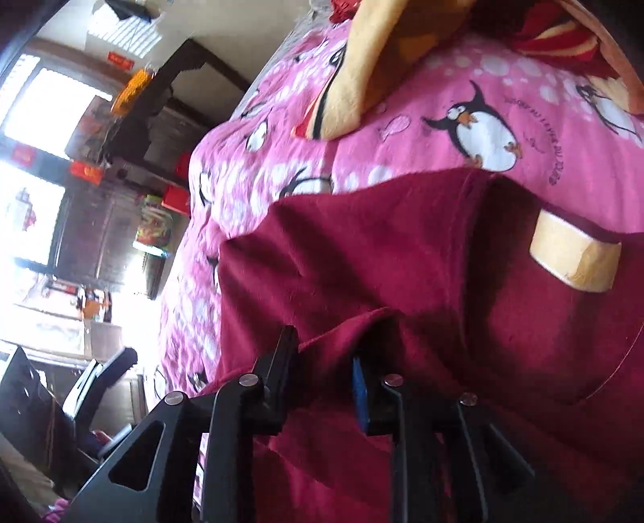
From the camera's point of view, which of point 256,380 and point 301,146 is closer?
point 256,380

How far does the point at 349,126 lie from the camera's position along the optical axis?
4.84 inches

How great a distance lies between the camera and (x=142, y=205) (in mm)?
1555

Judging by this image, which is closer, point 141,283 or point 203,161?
point 203,161

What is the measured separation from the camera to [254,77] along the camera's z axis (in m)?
1.182

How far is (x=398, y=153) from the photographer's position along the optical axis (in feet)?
0.359

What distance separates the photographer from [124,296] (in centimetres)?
172.9

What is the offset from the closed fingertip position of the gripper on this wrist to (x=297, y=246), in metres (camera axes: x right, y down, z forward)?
(-0.015, -0.049, 0.002)

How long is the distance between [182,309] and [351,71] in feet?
0.870

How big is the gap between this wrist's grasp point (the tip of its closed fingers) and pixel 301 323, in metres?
0.015

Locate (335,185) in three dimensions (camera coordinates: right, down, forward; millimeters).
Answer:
(7, -47, 132)

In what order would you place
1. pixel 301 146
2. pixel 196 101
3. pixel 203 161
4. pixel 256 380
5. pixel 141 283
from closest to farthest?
pixel 256 380
pixel 301 146
pixel 203 161
pixel 196 101
pixel 141 283

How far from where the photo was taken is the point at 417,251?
91 millimetres

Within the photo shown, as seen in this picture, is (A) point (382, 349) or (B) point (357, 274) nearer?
(A) point (382, 349)

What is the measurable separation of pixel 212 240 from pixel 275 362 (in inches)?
7.33

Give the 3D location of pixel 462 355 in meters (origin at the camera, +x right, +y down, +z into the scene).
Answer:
(0.053, 0.033, 0.080)

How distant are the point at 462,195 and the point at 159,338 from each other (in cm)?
38.2

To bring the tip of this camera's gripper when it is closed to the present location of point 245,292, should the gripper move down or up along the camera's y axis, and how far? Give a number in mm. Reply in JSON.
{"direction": "up", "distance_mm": 22}

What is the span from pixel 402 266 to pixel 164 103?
231.1cm

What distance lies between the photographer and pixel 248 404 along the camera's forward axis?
0.221ft

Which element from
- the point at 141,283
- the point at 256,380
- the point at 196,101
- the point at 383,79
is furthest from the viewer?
the point at 141,283

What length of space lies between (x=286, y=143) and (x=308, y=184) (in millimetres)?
50

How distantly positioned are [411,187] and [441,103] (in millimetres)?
66

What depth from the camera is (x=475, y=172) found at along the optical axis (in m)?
0.068

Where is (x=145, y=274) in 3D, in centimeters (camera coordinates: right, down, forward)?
(-157.9, 4.3, 179.9)

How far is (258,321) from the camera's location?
150mm

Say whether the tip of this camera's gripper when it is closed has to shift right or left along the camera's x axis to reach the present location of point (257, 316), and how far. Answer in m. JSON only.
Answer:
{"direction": "left", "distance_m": 0.042}
